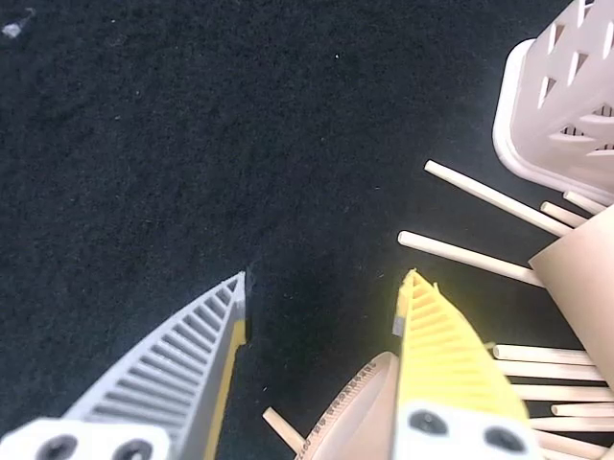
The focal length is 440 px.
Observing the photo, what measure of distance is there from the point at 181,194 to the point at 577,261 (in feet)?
0.472

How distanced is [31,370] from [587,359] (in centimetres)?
20.8

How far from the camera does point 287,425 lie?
6.08 inches

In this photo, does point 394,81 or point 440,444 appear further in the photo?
point 394,81

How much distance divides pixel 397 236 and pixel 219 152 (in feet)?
0.265

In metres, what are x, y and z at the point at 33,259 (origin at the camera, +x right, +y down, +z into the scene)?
(-0.095, 0.013, 0.159)

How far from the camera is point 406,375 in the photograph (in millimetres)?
92

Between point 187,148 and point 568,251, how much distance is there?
14.6cm

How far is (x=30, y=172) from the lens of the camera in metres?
0.167

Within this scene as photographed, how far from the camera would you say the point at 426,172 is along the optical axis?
189 mm

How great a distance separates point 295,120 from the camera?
187 mm

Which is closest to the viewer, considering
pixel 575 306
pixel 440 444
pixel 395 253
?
pixel 440 444

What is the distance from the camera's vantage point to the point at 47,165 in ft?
0.551

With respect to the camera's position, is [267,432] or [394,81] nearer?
[267,432]

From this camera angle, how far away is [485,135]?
0.648 feet

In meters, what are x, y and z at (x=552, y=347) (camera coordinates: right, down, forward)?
(0.102, 0.049, 0.175)

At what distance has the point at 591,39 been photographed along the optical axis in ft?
0.498

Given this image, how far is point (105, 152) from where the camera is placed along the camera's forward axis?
17.2cm

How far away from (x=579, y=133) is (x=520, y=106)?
0.030 metres

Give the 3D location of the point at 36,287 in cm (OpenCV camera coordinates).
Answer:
(-9.2, 2.3, 15.6)

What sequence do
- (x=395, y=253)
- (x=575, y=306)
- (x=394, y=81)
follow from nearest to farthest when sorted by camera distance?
(x=575, y=306) → (x=395, y=253) → (x=394, y=81)

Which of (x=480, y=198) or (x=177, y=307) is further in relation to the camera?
(x=480, y=198)

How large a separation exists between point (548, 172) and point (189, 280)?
0.158 m
